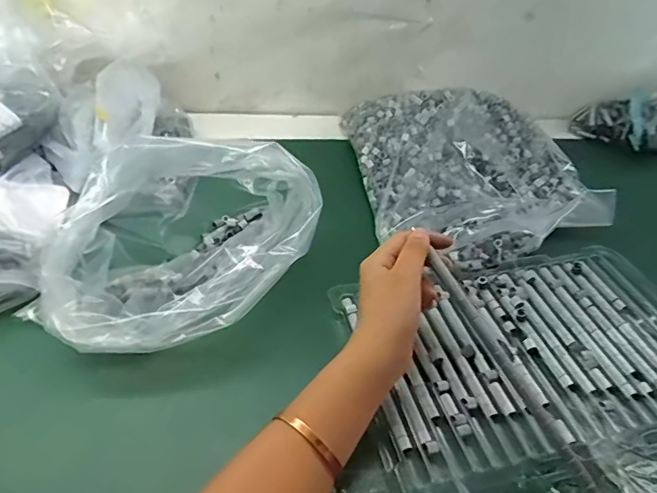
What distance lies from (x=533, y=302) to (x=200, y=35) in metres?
0.51

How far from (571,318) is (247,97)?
1.678 feet

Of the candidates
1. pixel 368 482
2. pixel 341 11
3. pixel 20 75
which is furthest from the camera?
pixel 341 11

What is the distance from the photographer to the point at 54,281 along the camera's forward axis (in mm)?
368

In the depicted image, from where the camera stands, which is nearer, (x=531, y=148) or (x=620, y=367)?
(x=620, y=367)

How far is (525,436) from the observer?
0.36 metres

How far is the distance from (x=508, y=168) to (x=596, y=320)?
0.22 meters

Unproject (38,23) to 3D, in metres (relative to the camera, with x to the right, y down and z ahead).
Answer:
(-0.323, -0.249, 0.558)

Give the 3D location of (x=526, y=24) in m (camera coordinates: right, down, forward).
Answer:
(0.294, -0.330, 0.744)

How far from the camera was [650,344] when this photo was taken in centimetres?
43.8

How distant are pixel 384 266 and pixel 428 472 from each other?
14.4cm

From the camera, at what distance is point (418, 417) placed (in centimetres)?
36.5

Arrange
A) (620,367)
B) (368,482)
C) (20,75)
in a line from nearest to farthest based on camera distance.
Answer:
(368,482), (620,367), (20,75)

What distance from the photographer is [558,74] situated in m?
0.93

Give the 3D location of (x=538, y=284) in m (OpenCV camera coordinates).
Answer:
(0.203, 0.037, 0.484)

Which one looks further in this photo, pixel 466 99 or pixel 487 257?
pixel 466 99

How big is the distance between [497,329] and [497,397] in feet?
0.22

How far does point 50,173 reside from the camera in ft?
1.62

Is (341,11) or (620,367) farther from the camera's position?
(341,11)

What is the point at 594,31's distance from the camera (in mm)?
730

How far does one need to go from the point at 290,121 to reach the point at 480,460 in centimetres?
51.6

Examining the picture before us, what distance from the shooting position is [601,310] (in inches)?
18.25

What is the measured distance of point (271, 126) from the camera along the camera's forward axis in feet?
2.36
